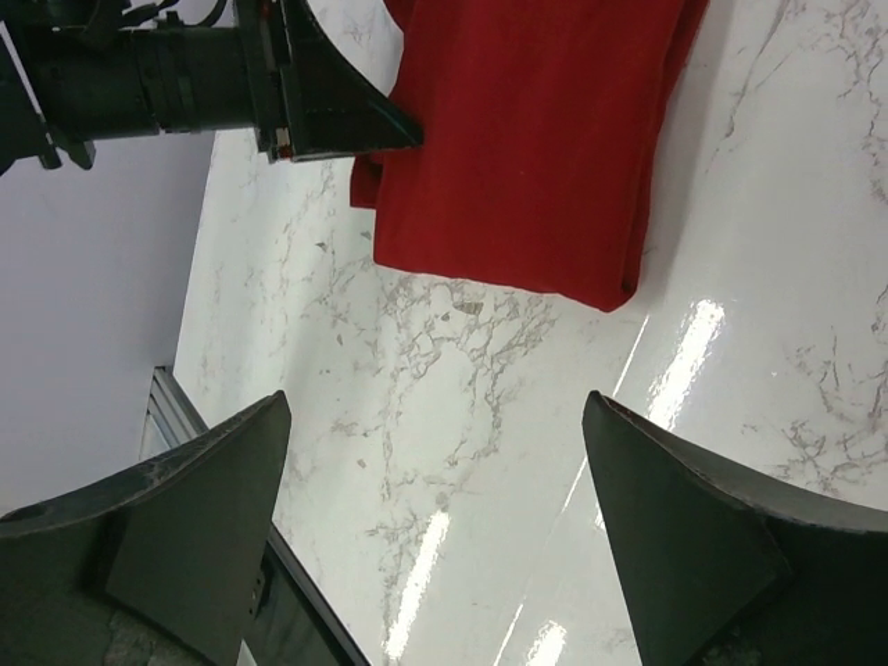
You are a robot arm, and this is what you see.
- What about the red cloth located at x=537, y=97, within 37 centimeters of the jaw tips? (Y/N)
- Y
